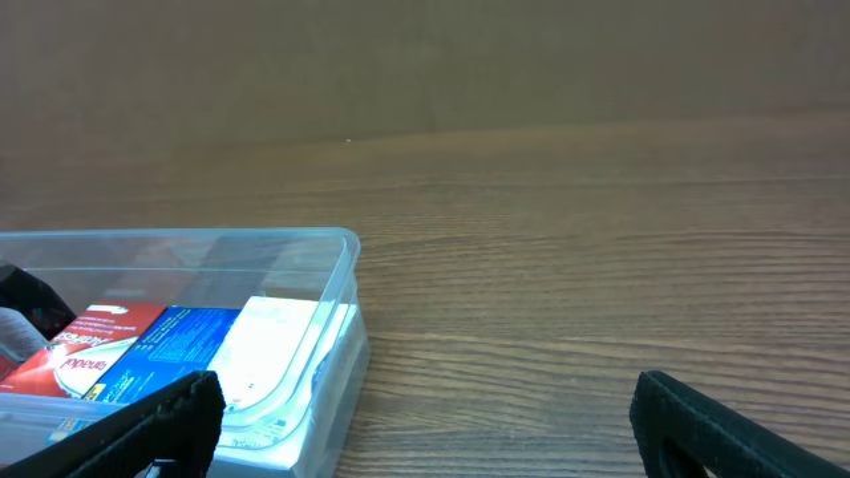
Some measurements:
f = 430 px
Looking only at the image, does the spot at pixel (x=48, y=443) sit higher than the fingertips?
no
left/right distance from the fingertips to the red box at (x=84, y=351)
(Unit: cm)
left: 24
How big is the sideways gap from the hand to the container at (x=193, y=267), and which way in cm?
left: 17
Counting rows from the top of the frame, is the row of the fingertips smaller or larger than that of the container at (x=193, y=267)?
larger
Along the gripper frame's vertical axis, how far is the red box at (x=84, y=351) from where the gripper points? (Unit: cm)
down: 13
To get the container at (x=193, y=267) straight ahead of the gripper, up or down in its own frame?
down
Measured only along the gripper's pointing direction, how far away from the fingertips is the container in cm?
20
